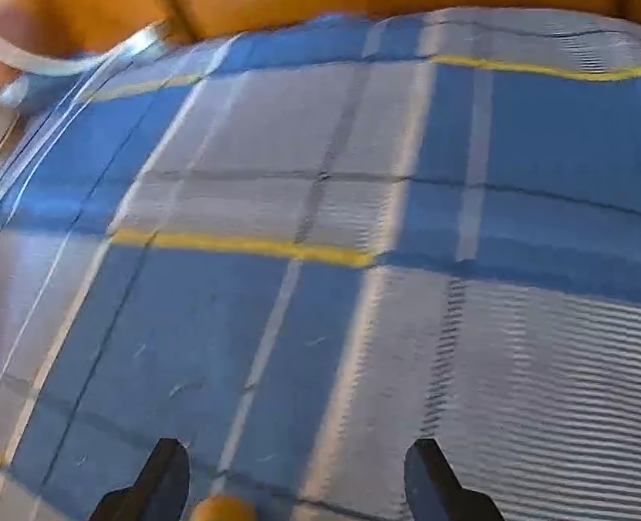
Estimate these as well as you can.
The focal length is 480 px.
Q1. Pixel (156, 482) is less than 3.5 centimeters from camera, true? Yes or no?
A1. no

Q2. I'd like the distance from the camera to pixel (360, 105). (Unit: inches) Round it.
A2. 11 inches from the camera.

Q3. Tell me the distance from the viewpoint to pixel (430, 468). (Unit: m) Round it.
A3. Roughly 0.10 meters.

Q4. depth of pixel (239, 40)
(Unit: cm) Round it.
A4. Roughly 37 centimeters.

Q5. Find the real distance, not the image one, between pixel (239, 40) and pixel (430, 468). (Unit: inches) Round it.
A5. Around 15 inches, point to point.

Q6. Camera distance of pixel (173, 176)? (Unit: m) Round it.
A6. About 0.29 meters from the camera.

